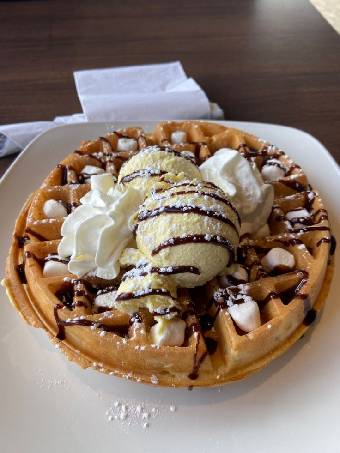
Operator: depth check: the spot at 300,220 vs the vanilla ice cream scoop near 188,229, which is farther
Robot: spot at 300,220
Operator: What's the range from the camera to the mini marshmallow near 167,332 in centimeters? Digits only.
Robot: 29.8
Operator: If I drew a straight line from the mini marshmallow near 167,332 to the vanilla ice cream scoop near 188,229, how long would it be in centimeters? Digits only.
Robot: 5.2
